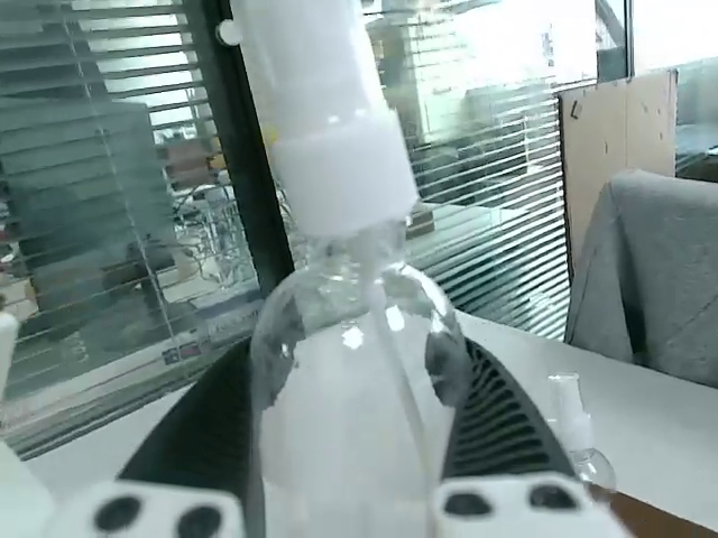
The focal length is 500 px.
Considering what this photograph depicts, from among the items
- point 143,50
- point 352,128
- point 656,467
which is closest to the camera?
point 352,128

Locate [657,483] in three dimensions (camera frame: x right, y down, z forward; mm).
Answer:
(248, 184, 435)

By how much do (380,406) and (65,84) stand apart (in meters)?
0.708

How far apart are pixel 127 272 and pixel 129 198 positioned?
103 millimetres

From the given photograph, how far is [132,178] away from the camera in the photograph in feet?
2.279

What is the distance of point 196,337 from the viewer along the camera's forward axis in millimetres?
776

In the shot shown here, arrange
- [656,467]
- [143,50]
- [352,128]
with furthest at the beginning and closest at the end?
[143,50], [656,467], [352,128]

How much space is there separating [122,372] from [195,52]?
0.462 metres

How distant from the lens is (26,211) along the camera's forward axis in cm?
63.3

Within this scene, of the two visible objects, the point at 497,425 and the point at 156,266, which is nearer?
the point at 497,425

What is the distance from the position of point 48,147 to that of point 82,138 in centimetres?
4.0

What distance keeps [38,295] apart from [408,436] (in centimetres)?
70.4

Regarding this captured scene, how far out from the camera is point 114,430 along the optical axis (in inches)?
25.20

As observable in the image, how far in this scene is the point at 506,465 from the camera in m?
0.085

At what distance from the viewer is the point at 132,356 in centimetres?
72.8

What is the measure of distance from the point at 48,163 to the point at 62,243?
0.338 ft

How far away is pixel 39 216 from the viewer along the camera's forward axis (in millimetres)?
641

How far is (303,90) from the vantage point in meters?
0.087

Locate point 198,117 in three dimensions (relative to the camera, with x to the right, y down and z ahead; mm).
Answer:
(-245, -218, 725)

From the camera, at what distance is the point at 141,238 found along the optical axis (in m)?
0.714

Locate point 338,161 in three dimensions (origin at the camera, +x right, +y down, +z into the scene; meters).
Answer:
(-0.005, -0.019, 0.089)

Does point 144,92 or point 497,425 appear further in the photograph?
point 144,92
